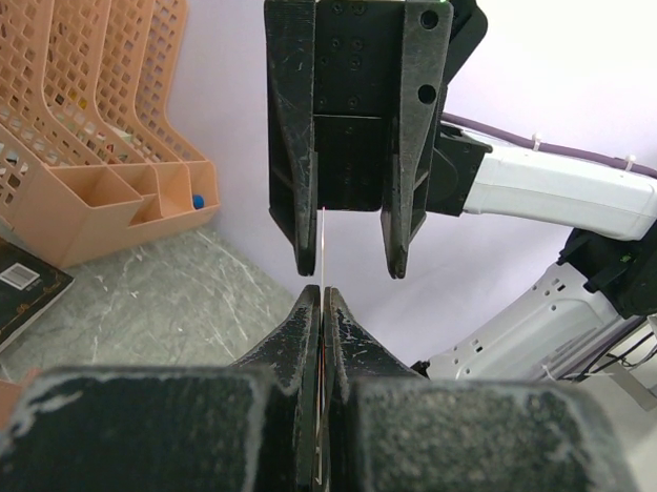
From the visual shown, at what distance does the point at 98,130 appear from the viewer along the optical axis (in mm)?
577

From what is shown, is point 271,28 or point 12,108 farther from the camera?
point 12,108

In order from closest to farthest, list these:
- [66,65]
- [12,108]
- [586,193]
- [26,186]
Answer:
1. [586,193]
2. [26,186]
3. [12,108]
4. [66,65]

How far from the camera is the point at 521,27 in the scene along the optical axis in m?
0.585

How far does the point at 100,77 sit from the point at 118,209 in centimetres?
30.7

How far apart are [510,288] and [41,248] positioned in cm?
68.7

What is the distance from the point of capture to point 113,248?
502 mm

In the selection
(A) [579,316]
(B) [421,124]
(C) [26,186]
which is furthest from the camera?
(C) [26,186]

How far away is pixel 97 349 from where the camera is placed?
0.395 meters

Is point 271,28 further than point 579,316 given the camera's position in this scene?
No

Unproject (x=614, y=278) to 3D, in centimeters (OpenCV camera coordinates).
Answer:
(25.9, 2.9, 36.9)

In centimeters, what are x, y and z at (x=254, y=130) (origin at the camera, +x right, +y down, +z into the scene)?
(-12.7, -19.9, 71.1)

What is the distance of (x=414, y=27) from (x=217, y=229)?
2.044 feet

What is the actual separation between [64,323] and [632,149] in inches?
30.27

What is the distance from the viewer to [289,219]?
192 millimetres

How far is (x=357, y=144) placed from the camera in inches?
7.44

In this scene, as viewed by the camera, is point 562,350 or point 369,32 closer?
point 369,32

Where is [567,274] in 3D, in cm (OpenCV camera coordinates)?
(23.3, 2.8, 39.9)

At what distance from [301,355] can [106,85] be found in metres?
0.685

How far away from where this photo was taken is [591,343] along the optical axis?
679 millimetres

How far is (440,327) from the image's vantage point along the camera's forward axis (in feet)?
2.519

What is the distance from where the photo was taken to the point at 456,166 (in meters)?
0.296

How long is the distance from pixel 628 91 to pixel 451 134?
453 mm
